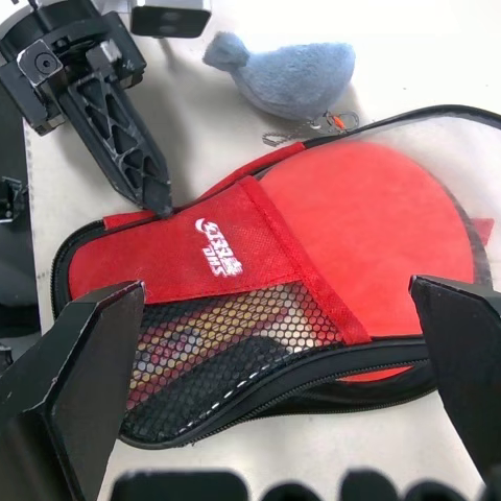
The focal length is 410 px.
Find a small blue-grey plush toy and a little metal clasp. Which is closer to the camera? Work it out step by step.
Small blue-grey plush toy: at (288, 73), depth ~ 24.2 cm
Little metal clasp: at (337, 122), depth ~ 28.7 cm
Depths: 24.2 < 28.7
Closer to the camera: small blue-grey plush toy
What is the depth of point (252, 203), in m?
0.22
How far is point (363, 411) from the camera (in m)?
0.24
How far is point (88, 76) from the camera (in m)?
0.19
